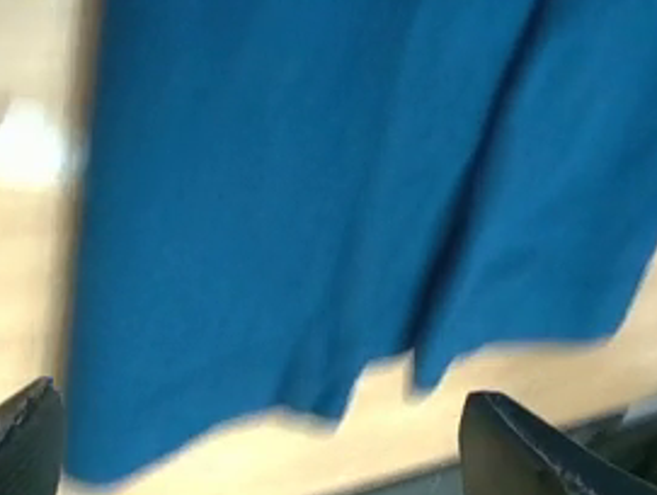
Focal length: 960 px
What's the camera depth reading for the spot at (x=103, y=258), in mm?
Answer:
208
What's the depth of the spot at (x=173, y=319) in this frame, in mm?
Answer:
234
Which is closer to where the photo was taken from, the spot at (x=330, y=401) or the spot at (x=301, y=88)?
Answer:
spot at (x=301, y=88)
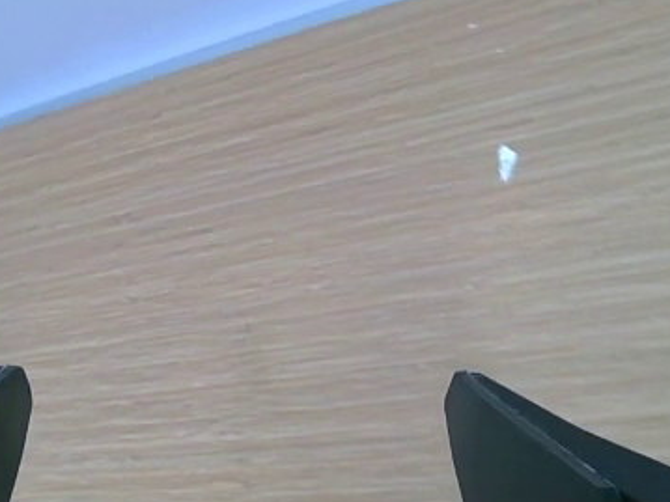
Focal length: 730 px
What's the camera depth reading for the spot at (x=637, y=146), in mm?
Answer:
472
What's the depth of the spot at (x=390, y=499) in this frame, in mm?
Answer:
409
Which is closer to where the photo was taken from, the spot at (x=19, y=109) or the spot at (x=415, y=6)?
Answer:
spot at (x=415, y=6)
